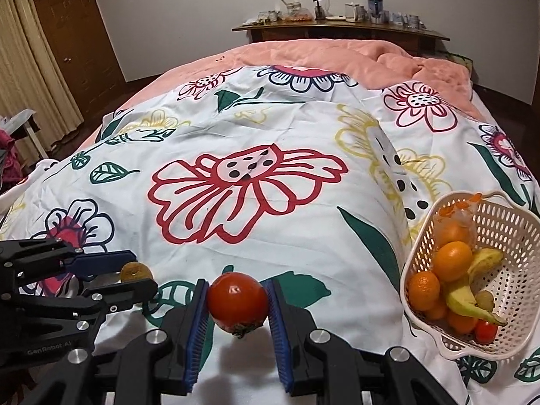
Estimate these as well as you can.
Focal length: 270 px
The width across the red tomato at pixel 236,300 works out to 2.5 centimetres.
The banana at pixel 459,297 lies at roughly 18.0 centimetres from the camera.
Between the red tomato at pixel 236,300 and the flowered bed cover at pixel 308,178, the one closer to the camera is the red tomato.
